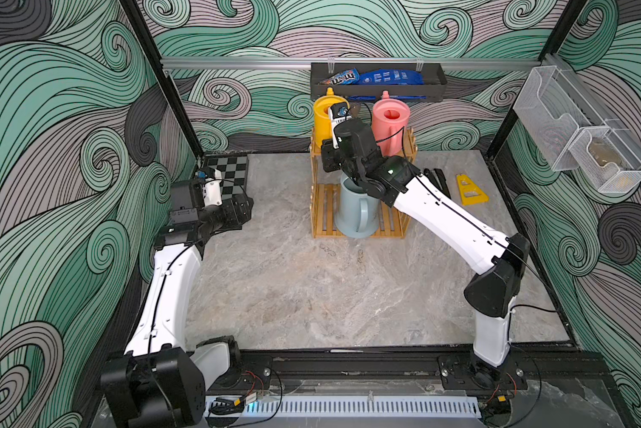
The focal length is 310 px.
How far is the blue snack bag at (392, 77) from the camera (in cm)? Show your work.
Edge pixels: (360, 77), (424, 77)
True span ≈ 19.9 cm
Span in the image = 424 - 360 = 64 px
Depth = focal length × true span / span in the image = 310 × 19.9 / 64 = 96.4 cm
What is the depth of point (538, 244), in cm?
101.2
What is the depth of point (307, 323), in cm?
82.6
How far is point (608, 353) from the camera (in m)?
0.755
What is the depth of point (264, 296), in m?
0.872
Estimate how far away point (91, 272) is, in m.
0.718
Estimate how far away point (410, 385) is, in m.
0.729
